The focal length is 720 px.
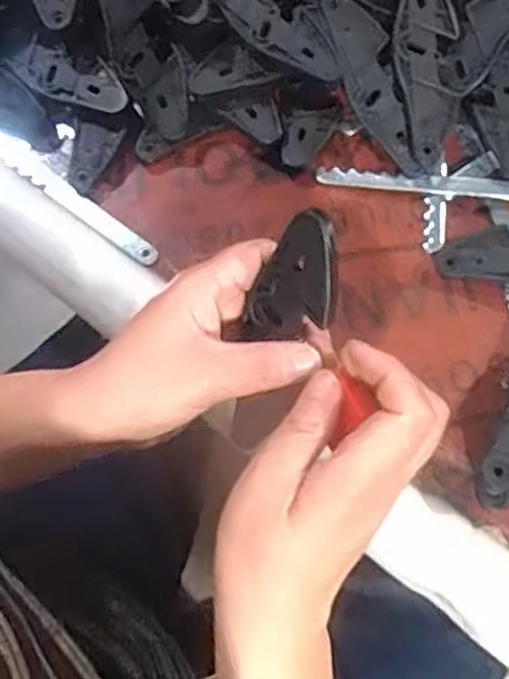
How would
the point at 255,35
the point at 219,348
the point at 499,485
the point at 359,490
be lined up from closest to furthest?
the point at 359,490 < the point at 219,348 < the point at 499,485 < the point at 255,35

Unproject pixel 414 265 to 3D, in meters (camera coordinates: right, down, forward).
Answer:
(0.099, -0.046, 0.442)

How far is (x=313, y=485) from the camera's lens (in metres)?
0.310

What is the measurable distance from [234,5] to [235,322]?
0.701ft

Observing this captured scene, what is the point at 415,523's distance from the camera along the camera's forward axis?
1.337 feet

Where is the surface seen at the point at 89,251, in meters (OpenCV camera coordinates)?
(-0.101, -0.056, 0.452)

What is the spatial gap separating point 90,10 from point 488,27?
0.838 ft

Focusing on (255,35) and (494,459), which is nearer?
(494,459)

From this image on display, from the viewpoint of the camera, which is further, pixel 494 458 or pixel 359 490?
pixel 494 458

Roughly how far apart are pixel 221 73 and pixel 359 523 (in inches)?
11.08

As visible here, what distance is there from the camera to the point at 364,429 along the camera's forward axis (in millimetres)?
308

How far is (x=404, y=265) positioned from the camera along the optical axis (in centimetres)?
44.3

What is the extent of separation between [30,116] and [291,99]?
17.3 centimetres

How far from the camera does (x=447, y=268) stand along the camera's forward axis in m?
0.435

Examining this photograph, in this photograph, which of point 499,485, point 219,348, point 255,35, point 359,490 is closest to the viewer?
point 359,490

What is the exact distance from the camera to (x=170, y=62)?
44.0 centimetres

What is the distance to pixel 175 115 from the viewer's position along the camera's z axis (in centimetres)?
44.9

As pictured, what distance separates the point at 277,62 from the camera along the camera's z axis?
0.432 metres

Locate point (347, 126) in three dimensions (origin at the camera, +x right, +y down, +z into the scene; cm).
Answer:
(6.2, -14.1, 46.1)

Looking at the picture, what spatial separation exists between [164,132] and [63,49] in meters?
0.087

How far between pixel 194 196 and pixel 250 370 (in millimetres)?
161

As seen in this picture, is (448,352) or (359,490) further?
(448,352)

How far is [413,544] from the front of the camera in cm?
40.7
